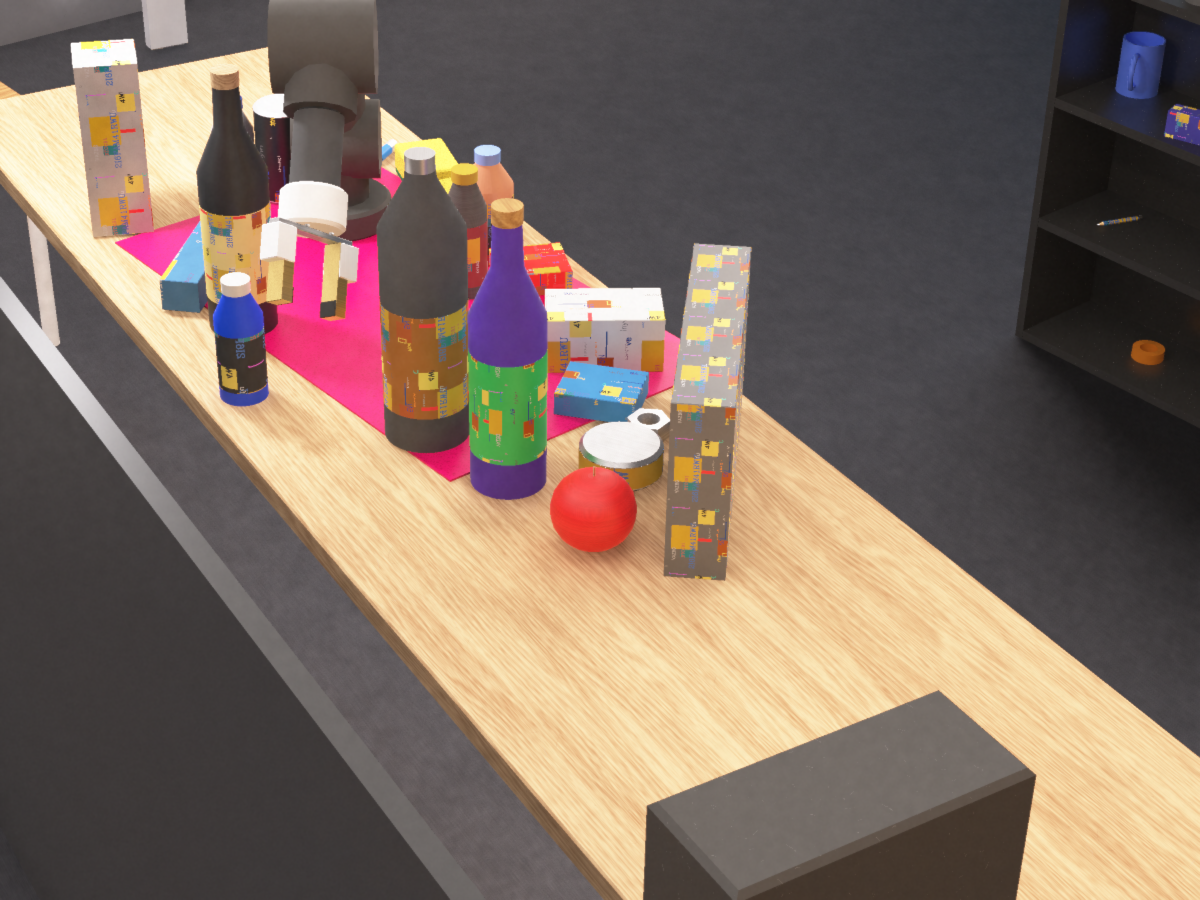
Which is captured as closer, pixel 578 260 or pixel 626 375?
pixel 626 375

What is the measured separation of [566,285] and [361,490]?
0.458 meters

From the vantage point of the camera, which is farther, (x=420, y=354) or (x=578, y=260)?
(x=578, y=260)

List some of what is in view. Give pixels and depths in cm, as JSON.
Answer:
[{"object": "bottle", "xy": [233, 198], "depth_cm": 230.9}]

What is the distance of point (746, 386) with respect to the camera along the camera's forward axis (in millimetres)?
3865

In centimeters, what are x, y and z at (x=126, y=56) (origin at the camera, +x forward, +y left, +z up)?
(251.5, 54.6, 45.4)

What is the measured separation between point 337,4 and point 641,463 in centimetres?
54.0

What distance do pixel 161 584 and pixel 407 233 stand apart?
1.470ft

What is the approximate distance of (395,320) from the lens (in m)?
2.136

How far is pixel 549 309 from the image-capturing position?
2.335m

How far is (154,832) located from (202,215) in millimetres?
665

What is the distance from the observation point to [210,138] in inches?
90.67

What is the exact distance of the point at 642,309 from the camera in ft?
7.674

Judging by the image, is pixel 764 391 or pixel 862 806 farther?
pixel 764 391

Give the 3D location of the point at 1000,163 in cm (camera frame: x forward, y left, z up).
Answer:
(468.2, -86.0, 61.5)

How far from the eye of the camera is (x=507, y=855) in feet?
9.311

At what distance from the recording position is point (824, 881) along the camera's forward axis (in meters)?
1.142

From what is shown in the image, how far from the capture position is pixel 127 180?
2.573 m
